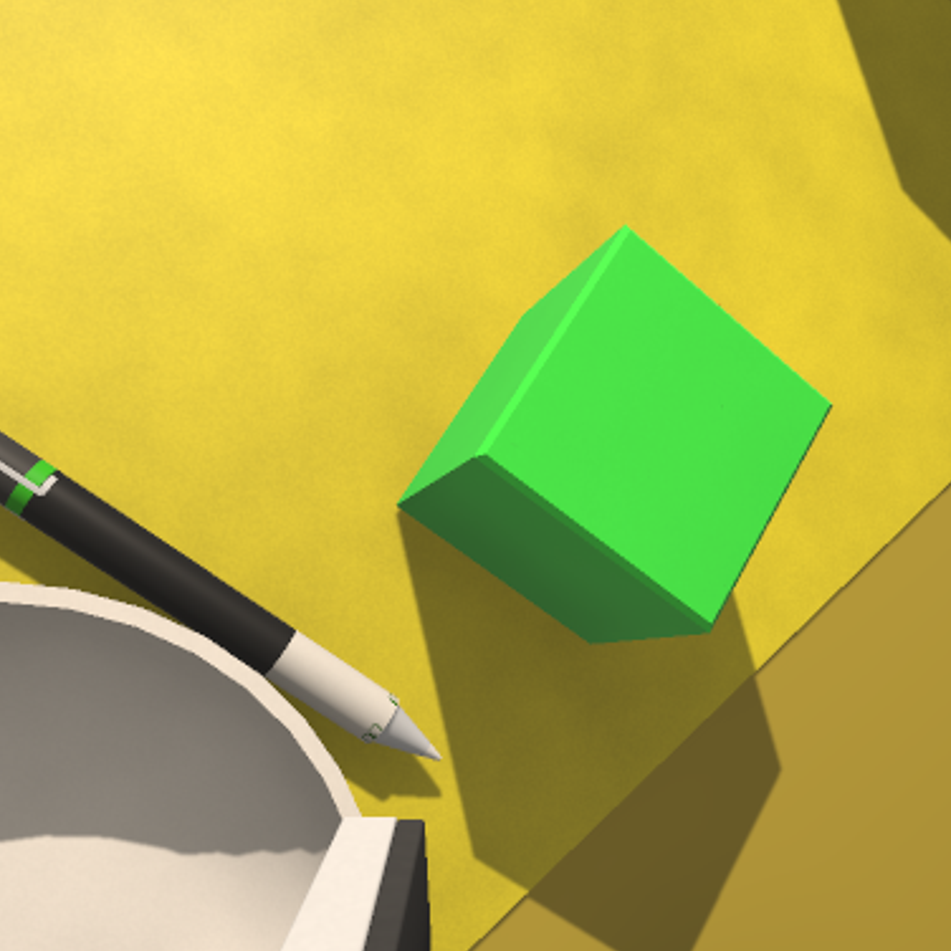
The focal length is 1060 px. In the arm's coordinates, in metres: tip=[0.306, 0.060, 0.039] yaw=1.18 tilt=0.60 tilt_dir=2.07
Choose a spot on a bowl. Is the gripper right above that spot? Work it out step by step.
Bowl: at (46, 924)
Where the gripper would land if lowered vertically: (415, 776)
Offset right in the picture ≈ -0.065 m
Offset up in the picture ≈ -0.023 m
Picture right, in the arm's axes = (cos(yaw), sin(yaw)) = (cos(1.18), sin(1.18)) = (0.381, 0.925)
Picture up, in the arm's axes = (-sin(yaw), cos(yaw)) = (-0.925, 0.381)
Move = offset right × picture right + offset up × picture up = -0.065 × (0.381, 0.925) + (-0.023) × (-0.925, 0.381) = (-0.003, -0.069) m
Target = tip + move = (0.306, 0.060) + (-0.003, -0.069) = (0.303, -0.009) m
Length of the move = √((-0.003)² + (-0.069)²) = 0.069 m
Lined up (within 0.02 m)? 0.069 ≥ 0.02, so no
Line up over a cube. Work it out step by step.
Cube: at (620, 451)
Where the gripper would land if lowered vertically: (415, 776)
Offset right in the picture ≈ 0.020 m
Offset up in the picture ≈ 0.057 m
Picture right, in the arm's axes = (cos(yaw), sin(yaw)) = (cos(1.18), sin(1.18)) = (0.381, 0.925)
Picture up, in the arm's axes = (-sin(yaw), cos(yaw)) = (-0.925, 0.381)
Move = offset right × picture right + offset up × picture up = 0.020 × (0.381, 0.925) + 0.057 × (-0.925, 0.381) = (-0.045, 0.040) m
Target = tip + move = (0.306, 0.060) + (-0.045, 0.040) = (0.261, 0.100) m
Length of the move = √((-0.045)² + 0.040²) = 0.060 m
Lined up before moving (within 0.02 m)? 0.060 ≥ 0.02, so no
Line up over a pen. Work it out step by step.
Pen: at (137, 557)
Where the gripper would land if lowered vertically: (415, 776)
Offset right in the picture ≈ -0.053 m
Offset up in the picture ≈ 0.040 m
Picture right, in the arm's axes = (cos(yaw), sin(yaw)) = (cos(1.18), sin(1.18)) = (0.381, 0.925)
Picture up, in the arm's axes = (-sin(yaw), cos(yaw)) = (-0.925, 0.381)
Move = offset right × picture right + offset up × picture up = -0.053 × (0.381, 0.925) + 0.040 × (-0.925, 0.381) = (-0.057, -0.034) m
Target = tip + move = (0.306, 0.060) + (-0.057, -0.034) = (0.249, 0.026) m
Length of the move = √((-0.057)² + (-0.034)²) = 0.066 m
Lined up before moving (within 0.02 m)? 0.066 ≥ 0.02, so no
